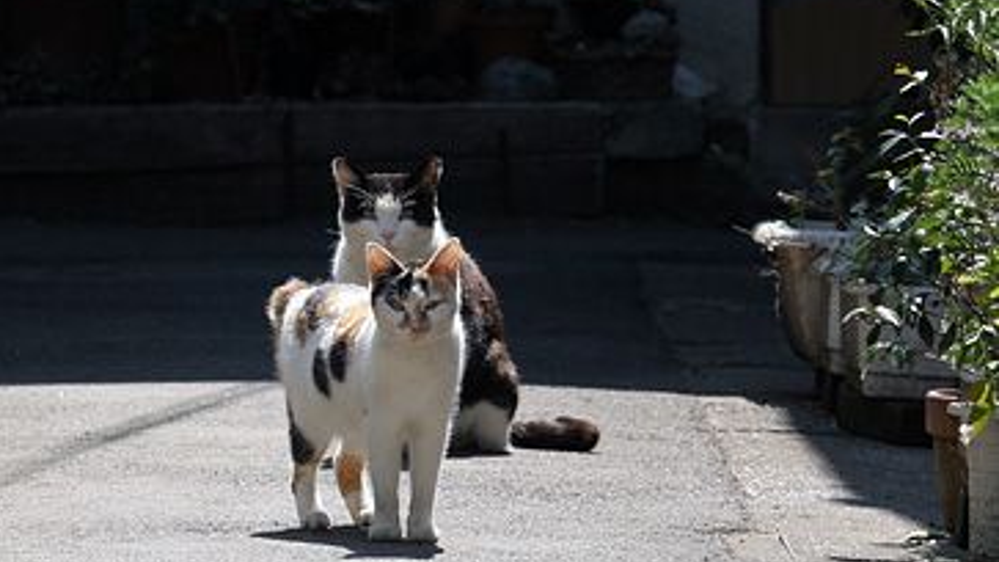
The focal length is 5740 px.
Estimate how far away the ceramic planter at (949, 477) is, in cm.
1283.6
